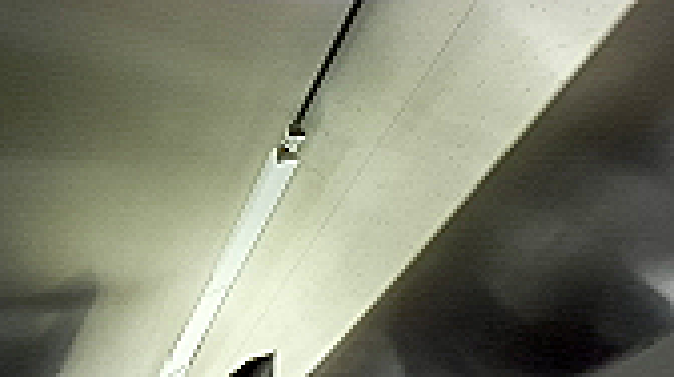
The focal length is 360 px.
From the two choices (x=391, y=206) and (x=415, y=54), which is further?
(x=391, y=206)

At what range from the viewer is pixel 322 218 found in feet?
3.02

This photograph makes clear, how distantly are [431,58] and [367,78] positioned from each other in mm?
134

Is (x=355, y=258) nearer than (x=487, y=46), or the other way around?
(x=487, y=46)

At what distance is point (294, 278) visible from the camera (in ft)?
3.41

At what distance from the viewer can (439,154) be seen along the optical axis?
723 mm

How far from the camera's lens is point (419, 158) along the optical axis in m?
0.75

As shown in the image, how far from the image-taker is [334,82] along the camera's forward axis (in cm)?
74.3

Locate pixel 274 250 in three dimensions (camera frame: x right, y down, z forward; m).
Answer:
(-0.175, 0.179, 1.032)

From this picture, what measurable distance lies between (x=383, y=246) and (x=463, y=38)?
0.46 metres

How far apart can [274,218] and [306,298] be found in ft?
0.84

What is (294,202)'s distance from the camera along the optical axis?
937 millimetres

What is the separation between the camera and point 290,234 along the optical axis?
987mm

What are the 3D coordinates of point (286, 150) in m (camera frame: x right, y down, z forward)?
(-0.099, -0.075, 0.721)

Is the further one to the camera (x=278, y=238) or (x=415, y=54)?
(x=278, y=238)

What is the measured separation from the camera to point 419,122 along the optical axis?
730mm

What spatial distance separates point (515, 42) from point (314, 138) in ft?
1.42
